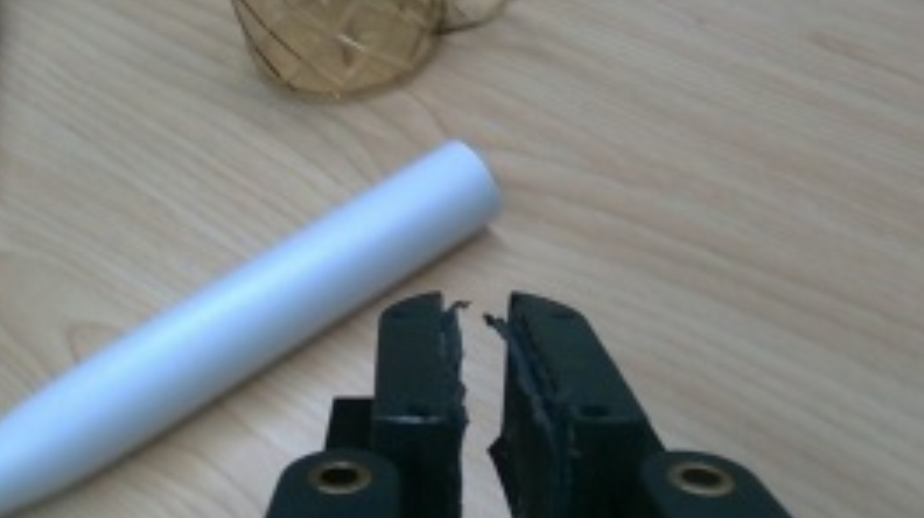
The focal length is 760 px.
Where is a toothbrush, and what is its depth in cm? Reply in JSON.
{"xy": [180, 362], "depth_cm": 18.5}
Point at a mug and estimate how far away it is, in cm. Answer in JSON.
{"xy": [348, 1], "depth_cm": 23.3}
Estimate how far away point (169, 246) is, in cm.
22.9
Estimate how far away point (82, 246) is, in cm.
23.3
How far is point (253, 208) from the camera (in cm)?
23.6
